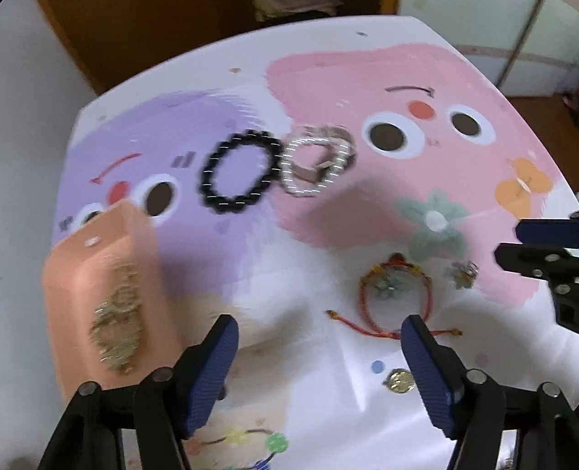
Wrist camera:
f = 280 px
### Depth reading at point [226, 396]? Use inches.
7.4 in.

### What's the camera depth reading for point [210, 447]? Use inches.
6.8 in.

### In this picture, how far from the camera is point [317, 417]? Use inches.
6.9 in.

